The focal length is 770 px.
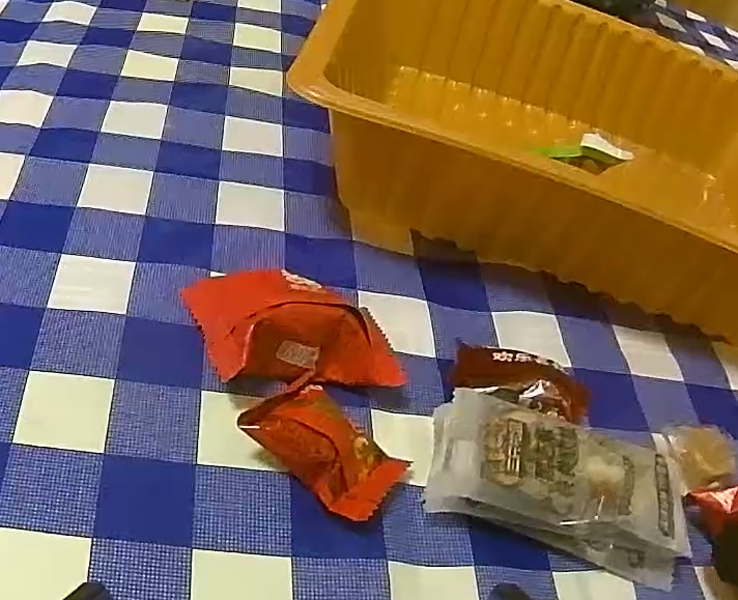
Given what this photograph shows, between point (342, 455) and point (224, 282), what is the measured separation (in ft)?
0.243

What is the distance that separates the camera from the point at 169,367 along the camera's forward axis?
24.3cm

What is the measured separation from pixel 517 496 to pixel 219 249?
0.479 ft

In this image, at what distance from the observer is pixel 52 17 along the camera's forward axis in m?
0.400

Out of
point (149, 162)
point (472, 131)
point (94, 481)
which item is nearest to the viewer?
point (94, 481)

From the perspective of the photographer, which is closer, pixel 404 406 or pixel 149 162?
pixel 404 406

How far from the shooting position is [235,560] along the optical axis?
201mm

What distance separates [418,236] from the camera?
0.330 m

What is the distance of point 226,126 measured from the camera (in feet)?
1.166

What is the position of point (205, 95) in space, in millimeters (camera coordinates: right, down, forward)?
(-79, -104, 371)

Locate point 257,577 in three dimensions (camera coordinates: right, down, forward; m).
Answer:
(-0.030, 0.075, 0.198)

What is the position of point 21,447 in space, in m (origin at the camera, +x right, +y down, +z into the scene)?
(-0.101, 0.041, 0.206)

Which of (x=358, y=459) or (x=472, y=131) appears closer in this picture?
(x=358, y=459)

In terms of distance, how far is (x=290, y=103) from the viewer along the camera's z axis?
1.264ft

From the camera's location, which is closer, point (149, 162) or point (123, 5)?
point (149, 162)

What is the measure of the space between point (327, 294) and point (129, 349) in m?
0.067

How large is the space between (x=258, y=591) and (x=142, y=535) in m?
0.036

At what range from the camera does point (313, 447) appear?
219 millimetres

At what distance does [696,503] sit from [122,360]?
0.669 feet

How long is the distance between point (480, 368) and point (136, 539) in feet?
0.443

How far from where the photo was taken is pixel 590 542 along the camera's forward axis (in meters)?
0.225

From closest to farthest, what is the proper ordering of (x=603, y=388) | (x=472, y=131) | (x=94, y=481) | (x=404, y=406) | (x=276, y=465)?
(x=94, y=481), (x=276, y=465), (x=404, y=406), (x=603, y=388), (x=472, y=131)

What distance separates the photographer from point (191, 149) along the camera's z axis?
0.334 meters
